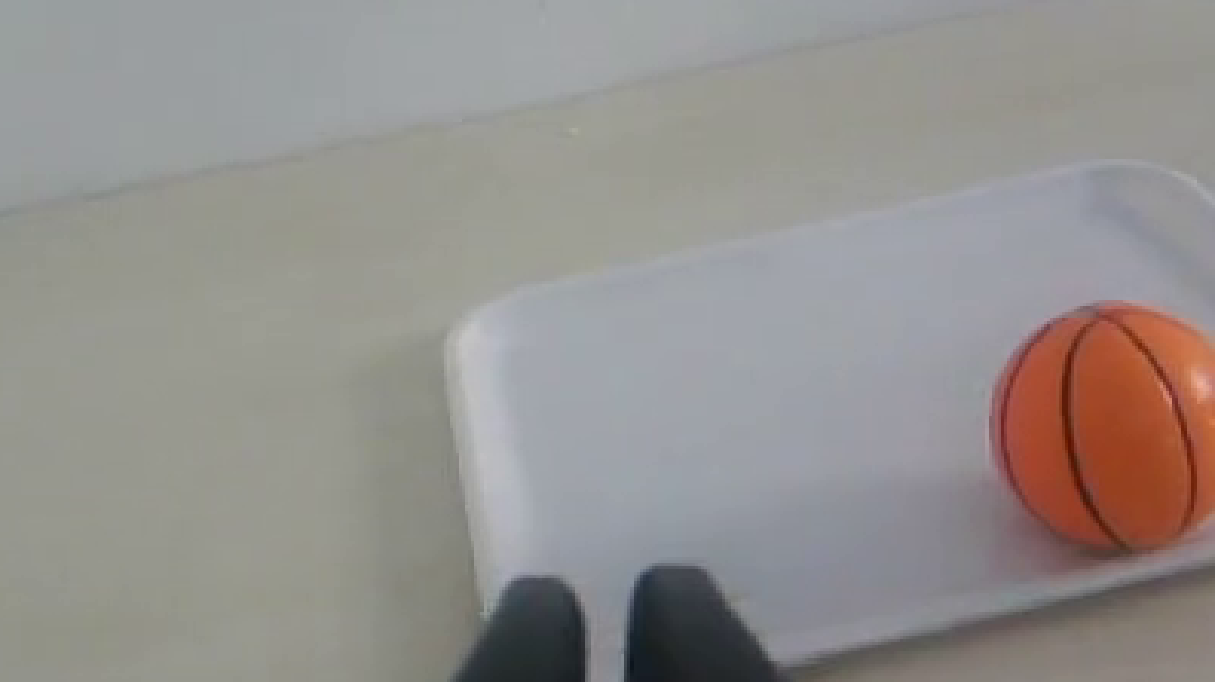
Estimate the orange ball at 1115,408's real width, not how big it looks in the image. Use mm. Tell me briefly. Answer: Side to side, the width of the orange ball at 1115,408 is about 59mm.
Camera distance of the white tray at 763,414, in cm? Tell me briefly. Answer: In this image, the depth of the white tray at 763,414 is roughly 46.4cm.
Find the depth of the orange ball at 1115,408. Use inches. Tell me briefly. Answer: From where the picture was taken, the orange ball at 1115,408 is about 14.1in away.
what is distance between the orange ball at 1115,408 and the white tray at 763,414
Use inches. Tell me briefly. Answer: The distance of the orange ball at 1115,408 from the white tray at 763,414 is about 5.0in.
